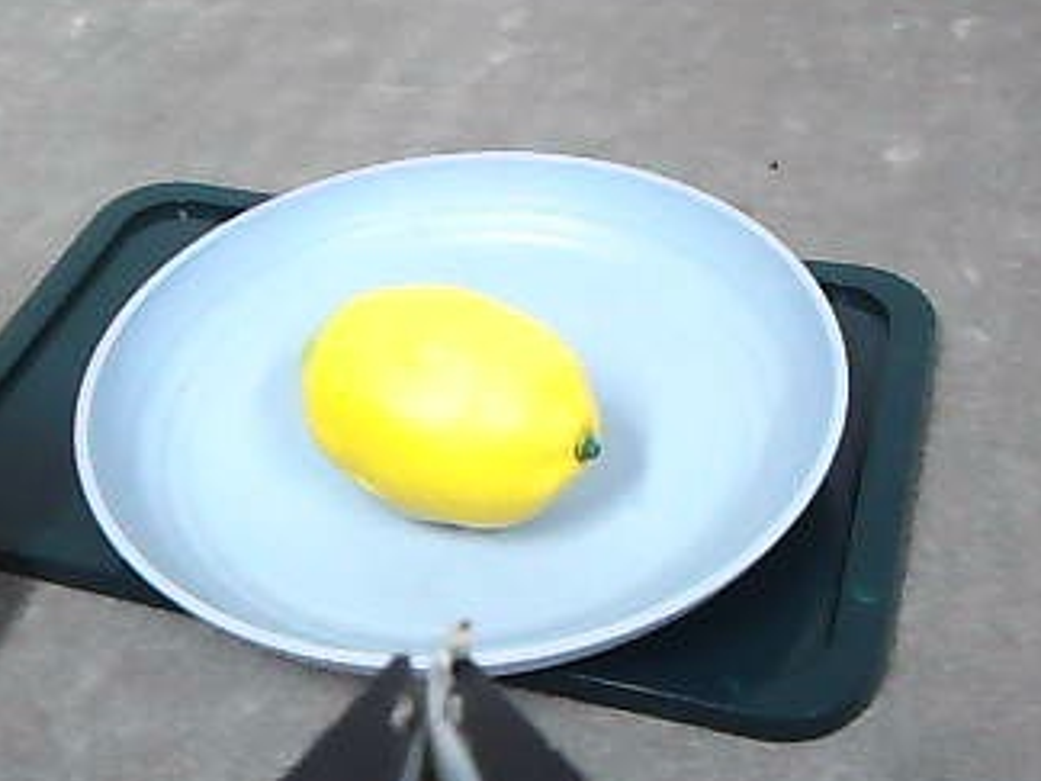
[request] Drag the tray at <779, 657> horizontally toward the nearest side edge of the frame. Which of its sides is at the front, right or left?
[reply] Right
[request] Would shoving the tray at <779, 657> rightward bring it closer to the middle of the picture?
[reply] No
